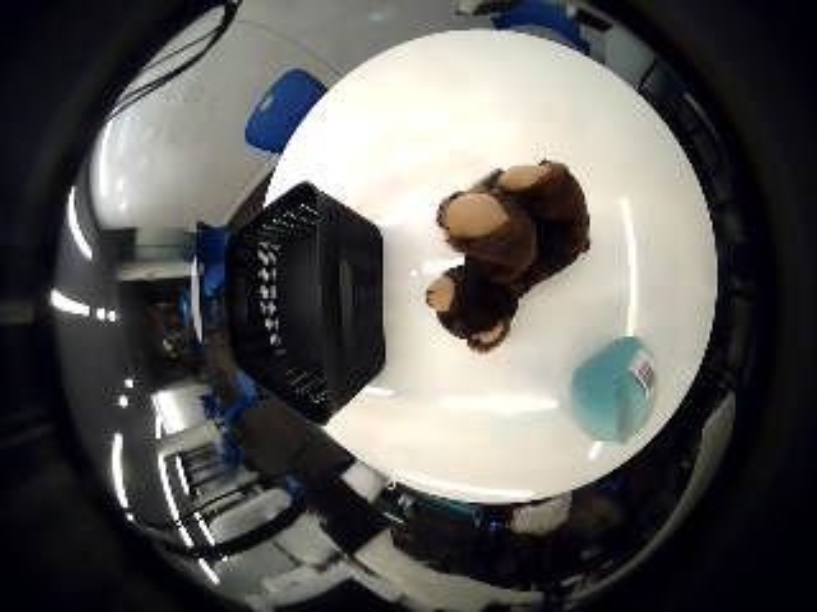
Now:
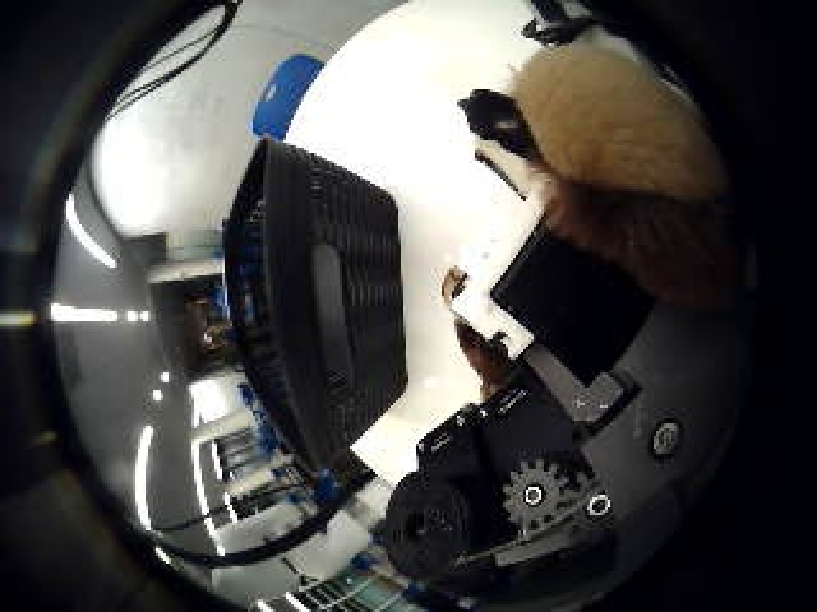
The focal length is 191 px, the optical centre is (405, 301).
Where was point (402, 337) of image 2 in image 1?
[381, 329]
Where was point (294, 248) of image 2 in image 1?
[332, 263]
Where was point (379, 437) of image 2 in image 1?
[357, 413]
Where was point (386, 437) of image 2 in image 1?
[363, 413]
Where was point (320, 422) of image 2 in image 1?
[336, 372]
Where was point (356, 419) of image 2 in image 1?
[353, 379]
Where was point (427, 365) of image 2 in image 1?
[404, 350]
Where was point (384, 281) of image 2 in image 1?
[373, 287]
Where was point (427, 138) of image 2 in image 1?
[406, 191]
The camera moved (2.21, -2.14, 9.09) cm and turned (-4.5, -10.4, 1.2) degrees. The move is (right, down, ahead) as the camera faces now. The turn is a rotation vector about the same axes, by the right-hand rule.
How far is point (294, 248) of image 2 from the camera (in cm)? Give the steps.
Match in image 1: (332, 263)
Lens distortion: too large to triangulate
Depth ≈ 9.6 cm
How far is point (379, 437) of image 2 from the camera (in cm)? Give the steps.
Match in image 1: (357, 413)
Lens distortion: too large to triangulate
Depth ≈ 27.9 cm
